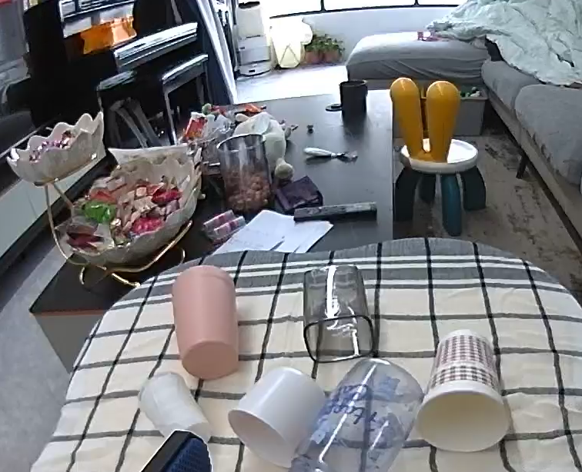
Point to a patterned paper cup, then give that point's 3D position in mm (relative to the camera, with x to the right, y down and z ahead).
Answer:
(463, 393), at (123, 114, 312)

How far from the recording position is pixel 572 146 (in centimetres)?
111.0

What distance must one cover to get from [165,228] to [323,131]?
2.319 ft

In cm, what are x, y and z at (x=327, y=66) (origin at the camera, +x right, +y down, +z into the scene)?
(27.8, -159.1, 424.6)

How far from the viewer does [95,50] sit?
7.361ft

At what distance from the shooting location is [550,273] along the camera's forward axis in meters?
1.229

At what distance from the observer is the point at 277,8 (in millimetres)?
4402

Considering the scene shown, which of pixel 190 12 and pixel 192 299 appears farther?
pixel 190 12

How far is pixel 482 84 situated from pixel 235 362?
7.334 feet

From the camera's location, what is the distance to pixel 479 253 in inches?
22.04

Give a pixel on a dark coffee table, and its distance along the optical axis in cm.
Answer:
(352, 132), 132.1 cm

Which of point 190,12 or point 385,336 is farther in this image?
point 190,12

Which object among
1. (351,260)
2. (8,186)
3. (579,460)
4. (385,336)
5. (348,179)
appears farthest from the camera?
(8,186)

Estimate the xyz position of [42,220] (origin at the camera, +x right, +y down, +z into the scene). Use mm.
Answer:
(-1133, -105, 1934)

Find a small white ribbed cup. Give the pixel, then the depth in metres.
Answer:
[173,403], 0.392 metres

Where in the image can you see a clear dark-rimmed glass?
[336, 313]

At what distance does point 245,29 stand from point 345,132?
3.668 meters

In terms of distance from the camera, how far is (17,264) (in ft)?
6.337

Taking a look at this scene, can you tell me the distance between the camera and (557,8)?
201.4cm

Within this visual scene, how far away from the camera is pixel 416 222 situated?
4.996 ft

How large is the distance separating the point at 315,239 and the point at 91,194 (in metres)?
0.473

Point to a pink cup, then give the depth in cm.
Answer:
(205, 320), 45.8 cm

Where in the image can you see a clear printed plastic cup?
(356, 440)
